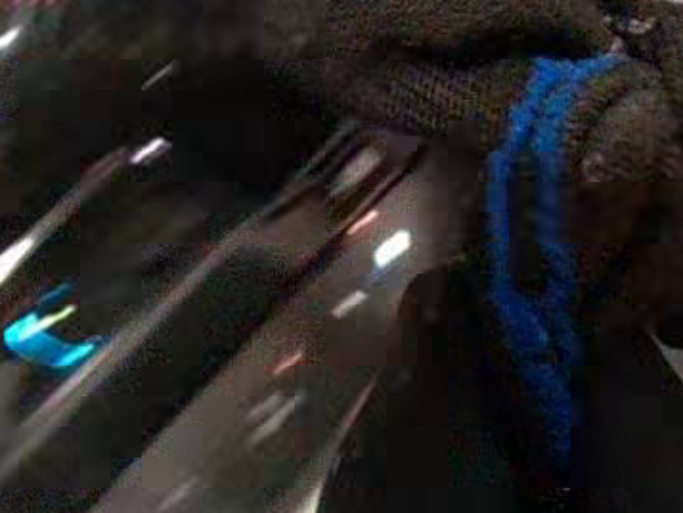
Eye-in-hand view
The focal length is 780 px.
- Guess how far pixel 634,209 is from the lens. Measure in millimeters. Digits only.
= 65
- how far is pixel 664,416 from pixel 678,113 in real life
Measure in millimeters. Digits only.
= 26
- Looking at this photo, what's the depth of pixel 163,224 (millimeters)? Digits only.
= 385
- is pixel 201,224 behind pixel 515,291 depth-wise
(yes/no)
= yes
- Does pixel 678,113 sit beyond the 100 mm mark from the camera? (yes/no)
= no
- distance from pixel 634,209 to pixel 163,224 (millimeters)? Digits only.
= 338
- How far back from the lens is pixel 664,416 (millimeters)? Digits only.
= 63
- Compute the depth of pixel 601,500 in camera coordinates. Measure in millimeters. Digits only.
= 61
